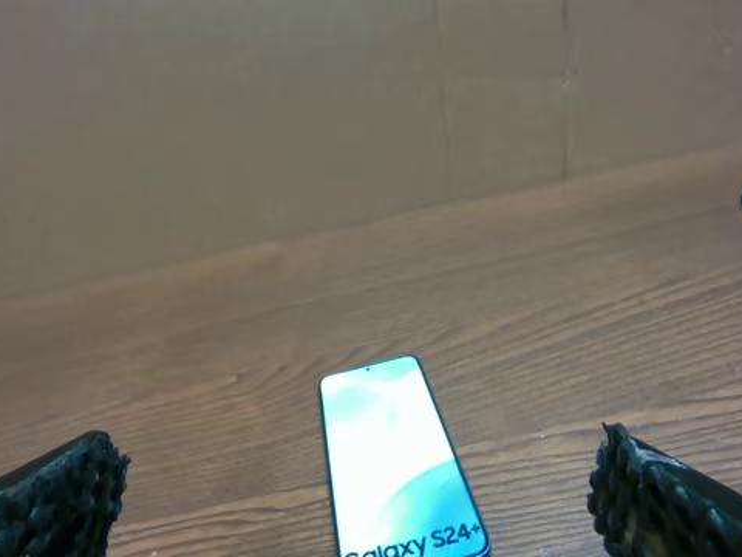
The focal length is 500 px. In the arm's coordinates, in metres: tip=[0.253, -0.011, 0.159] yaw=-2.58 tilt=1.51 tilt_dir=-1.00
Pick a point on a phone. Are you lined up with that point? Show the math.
Phone: at (401, 492)
Where the gripper would land if lowered vertically: below the image
Gap right in the image ≈ -0.004 m
Gap up in the image ≈ 0.114 m
Image right, in the arm's axes = (cos(yaw), sin(yaw)) = (cos(-2.58), sin(-2.58)) = (-0.846, -0.533)
Image up, in the arm's axes = (-sin(yaw), cos(yaw)) = (0.533, -0.846)
Move = gap right × image right + gap up × image up = -0.004 × (-0.846, -0.533) + 0.114 × (0.533, -0.846) = (0.064, -0.094) m
Goal = tip + move = (0.253, -0.011) + (0.064, -0.094) = (0.317, -0.105) m
Distance to move = √(0.064² + (-0.094)²) = 0.114 m
Lined up (within 0.02 m)? 0.114 ≥ 0.02, so no
